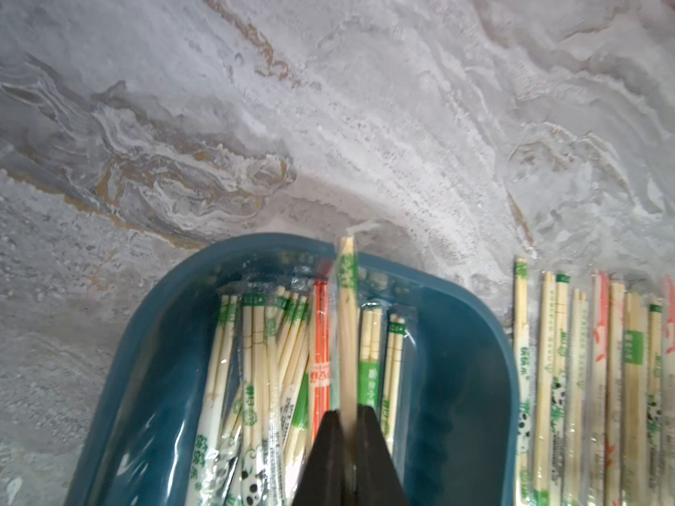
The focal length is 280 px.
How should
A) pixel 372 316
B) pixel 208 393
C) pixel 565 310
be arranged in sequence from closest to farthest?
pixel 208 393 < pixel 372 316 < pixel 565 310

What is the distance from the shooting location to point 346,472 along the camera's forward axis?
0.242 ft

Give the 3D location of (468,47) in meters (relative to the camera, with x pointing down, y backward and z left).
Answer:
(-0.150, -0.220, -0.103)

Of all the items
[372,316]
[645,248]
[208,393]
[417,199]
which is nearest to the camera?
[208,393]

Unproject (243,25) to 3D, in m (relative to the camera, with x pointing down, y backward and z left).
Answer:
(-0.127, -0.175, 0.056)

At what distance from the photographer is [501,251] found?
0.690ft

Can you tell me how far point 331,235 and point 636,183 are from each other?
304 millimetres

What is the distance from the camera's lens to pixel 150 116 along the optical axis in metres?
0.157

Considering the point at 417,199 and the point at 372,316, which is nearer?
the point at 372,316

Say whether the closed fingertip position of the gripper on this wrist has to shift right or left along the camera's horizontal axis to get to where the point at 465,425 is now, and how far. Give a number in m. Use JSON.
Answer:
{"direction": "right", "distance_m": 0.064}

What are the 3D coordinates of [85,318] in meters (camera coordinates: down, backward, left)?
(0.030, -0.141, 0.121)

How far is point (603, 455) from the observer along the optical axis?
213 mm

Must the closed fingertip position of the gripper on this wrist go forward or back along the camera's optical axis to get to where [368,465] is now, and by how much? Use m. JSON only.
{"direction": "back", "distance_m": 0.029}

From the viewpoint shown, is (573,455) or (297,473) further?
(573,455)

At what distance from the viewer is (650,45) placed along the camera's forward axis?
0.934ft

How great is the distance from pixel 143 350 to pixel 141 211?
86 millimetres

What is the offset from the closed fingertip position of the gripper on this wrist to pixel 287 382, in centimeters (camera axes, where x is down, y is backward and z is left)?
(1.4, -6.1, 3.1)

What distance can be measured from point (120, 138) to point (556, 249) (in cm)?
30.5

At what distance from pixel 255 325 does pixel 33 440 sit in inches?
4.16

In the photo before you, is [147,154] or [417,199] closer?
[147,154]

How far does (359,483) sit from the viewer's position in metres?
0.065

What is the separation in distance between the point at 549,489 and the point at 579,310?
5.03 inches

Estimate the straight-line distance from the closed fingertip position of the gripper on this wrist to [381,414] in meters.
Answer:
0.083

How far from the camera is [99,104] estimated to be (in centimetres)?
15.1

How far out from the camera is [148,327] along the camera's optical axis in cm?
9.2

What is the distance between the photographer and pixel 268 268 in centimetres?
14.5

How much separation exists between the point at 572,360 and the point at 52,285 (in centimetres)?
33.6
